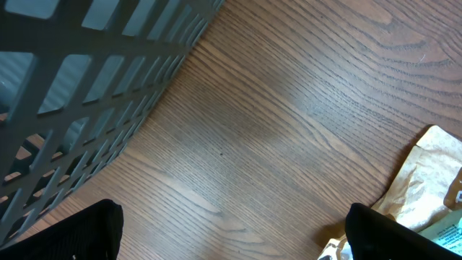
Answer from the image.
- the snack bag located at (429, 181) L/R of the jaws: Right
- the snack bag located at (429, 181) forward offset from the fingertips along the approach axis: 4.6 inches
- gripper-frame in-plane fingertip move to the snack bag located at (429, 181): Right 7.9 inches; down 3.0 inches
